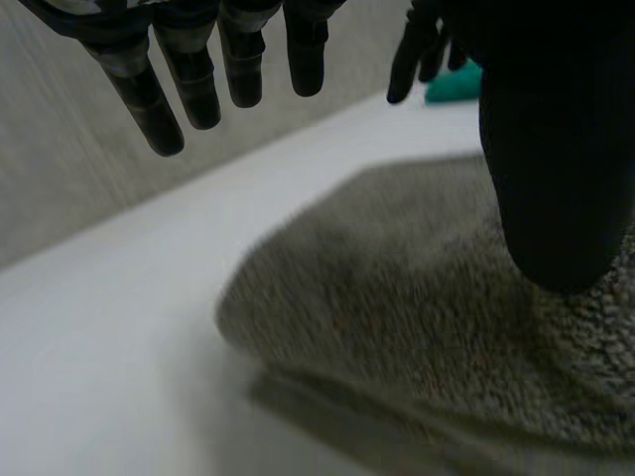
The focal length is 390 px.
Range to the spot at pixel (311, 193)? -> 42.4 cm
What is the distance between the camera and the spot at pixel (432, 144)? -> 45.1 cm
Camera-to-spot at pixel (254, 122) range? -> 73.0 cm
Please determine whether the spot at pixel (326, 93) is closer to the camera than the spot at pixel (339, 160). Reply YES or NO. -> NO
